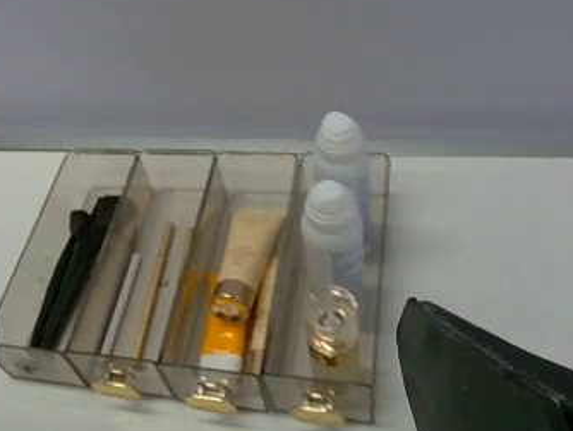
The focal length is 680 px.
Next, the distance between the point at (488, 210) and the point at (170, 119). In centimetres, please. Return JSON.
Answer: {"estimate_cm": 34.7}
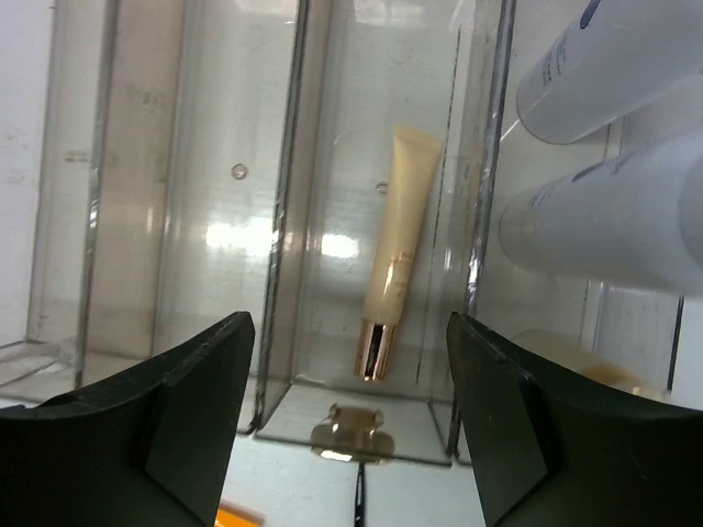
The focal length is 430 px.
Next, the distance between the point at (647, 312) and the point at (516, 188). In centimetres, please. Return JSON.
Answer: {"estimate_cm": 9.2}
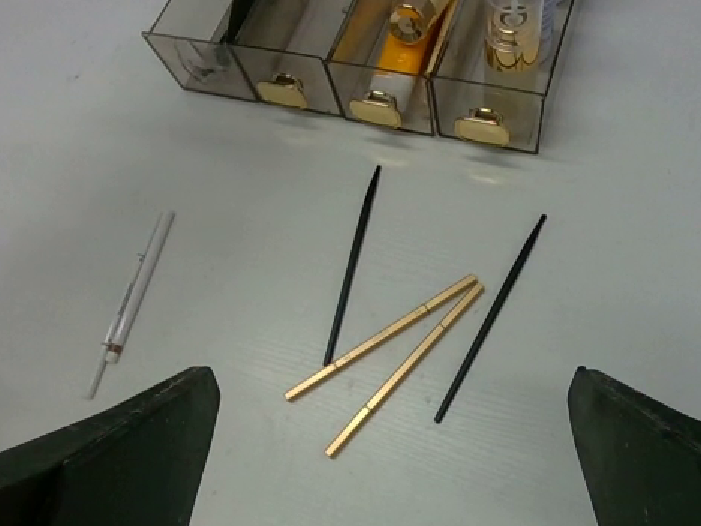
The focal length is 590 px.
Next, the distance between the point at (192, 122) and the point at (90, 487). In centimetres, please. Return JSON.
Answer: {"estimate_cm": 46.6}
